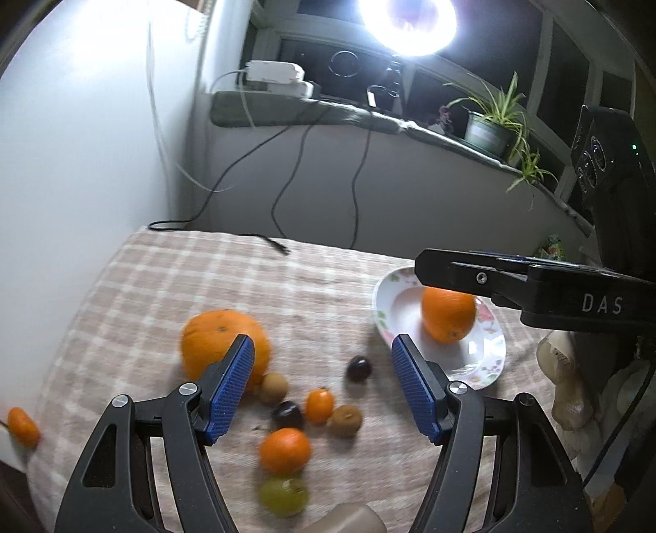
Hey, which is nearer the camera, pixel (259, 61) or pixel (416, 292)?
pixel (416, 292)

In the actual world, pixel (416, 292) is how far from pixel (478, 133) (cm)? Leave out the unit.
59.1

the depth at pixel (478, 133) (cm)? Leave out the unit.
54.7

Need depth of pixel (221, 321) from the camera. Give it in cm. Leave out the unit.
17.7

Which object has the greater depth, pixel (228, 369) or pixel (488, 440)?
pixel (488, 440)

What's the depth of pixel (310, 347) in this frame (cm)? Leave out the unit.
23.8

